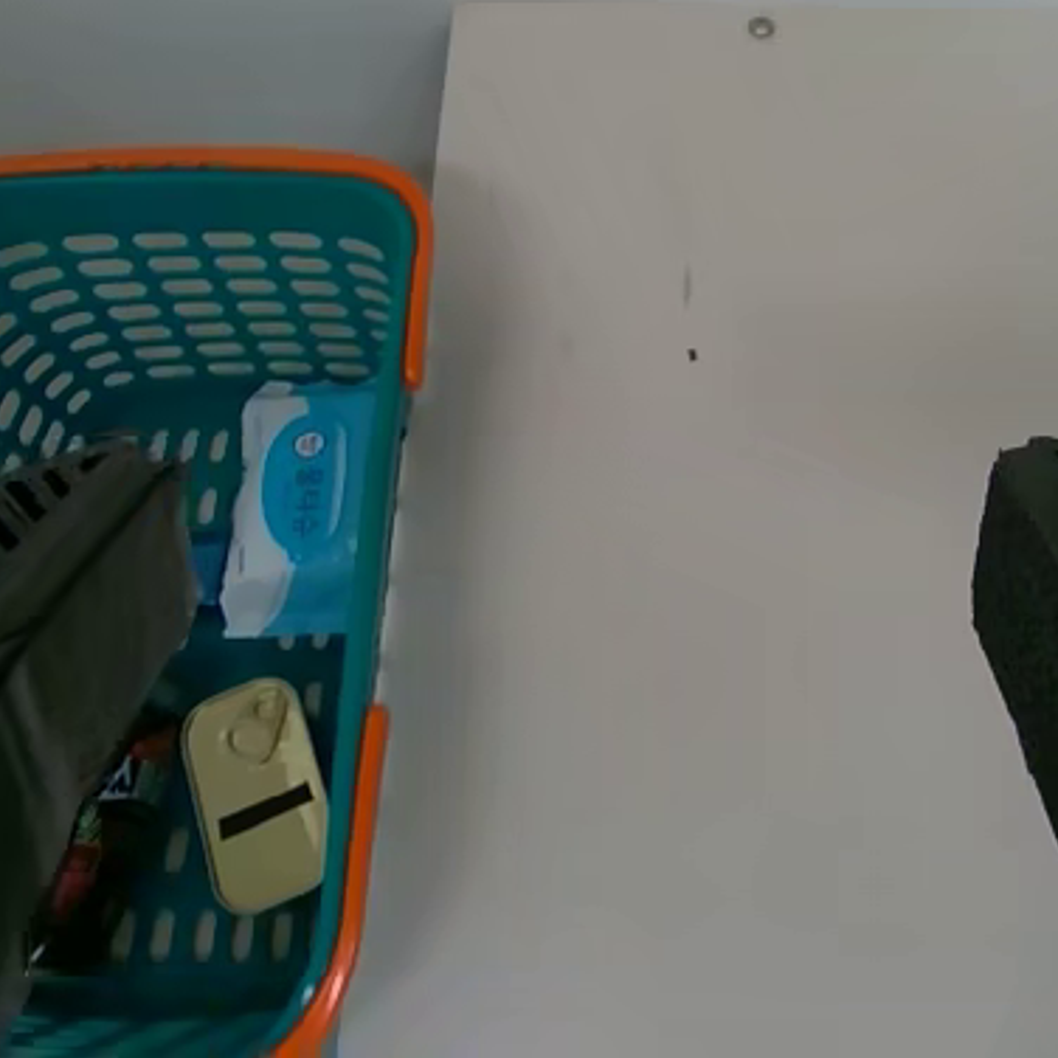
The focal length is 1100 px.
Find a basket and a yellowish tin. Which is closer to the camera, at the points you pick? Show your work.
Basket: at (370, 533), depth ≈ 40.7 cm
Yellowish tin: at (254, 794), depth ≈ 50.1 cm
Compare the depths: 40.7 < 50.1
Closer: basket
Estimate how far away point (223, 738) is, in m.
0.51
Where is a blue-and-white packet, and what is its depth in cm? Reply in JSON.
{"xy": [302, 505], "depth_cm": 56.4}
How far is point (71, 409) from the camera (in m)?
0.61
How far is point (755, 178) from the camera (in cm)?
55.2
